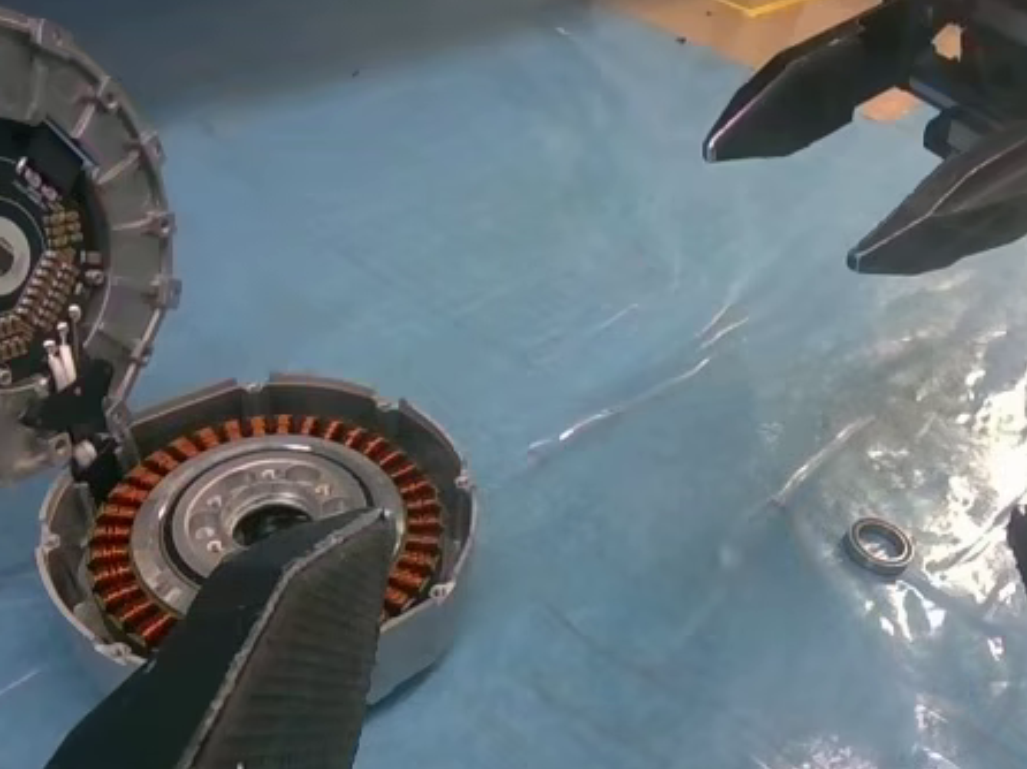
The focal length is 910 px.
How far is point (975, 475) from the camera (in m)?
0.31
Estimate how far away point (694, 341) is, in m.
0.34
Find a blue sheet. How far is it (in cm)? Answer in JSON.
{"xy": [625, 247], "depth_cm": 38.7}
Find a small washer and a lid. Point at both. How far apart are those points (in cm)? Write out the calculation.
Small washer: at (876, 542), depth ≈ 27.5 cm
Lid: at (5, 231), depth ≈ 17.7 cm
Offset in the image plane ≈ 21.3 cm
Depth offset = 27.5 − 17.7 = 9.8 cm
Straight-line distance = √(offset in the image plane² + depth offset²) = √(21.3² + 9.8²) = 23.4 cm
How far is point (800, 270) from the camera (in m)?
0.39
